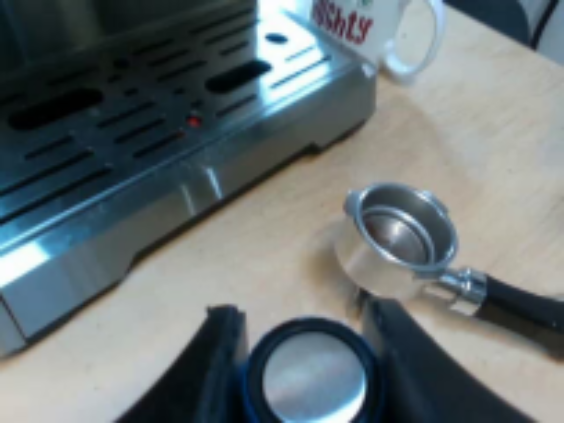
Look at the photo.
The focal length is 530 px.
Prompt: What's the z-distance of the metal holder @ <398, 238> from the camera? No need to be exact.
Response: about 30 centimetres

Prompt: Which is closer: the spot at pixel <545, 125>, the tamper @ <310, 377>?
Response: the tamper @ <310, 377>

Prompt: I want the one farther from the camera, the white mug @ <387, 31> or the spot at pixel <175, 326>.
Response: the white mug @ <387, 31>

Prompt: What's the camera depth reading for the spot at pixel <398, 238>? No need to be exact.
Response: about 30 centimetres

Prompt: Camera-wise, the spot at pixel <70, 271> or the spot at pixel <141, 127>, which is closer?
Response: the spot at pixel <70, 271>

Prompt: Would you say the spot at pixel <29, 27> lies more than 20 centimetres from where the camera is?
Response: yes

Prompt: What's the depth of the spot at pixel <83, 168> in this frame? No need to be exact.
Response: about 28 centimetres

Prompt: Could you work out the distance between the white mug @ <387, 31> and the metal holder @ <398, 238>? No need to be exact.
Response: about 24 centimetres

